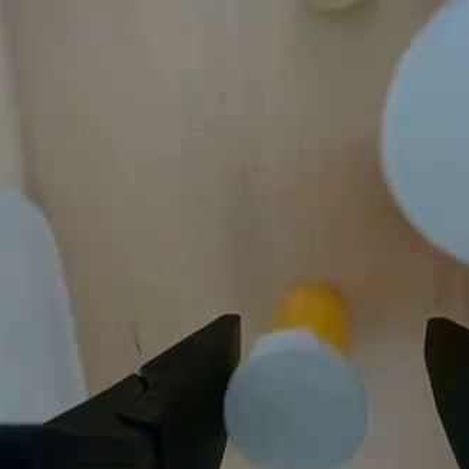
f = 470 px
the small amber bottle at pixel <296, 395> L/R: Left.
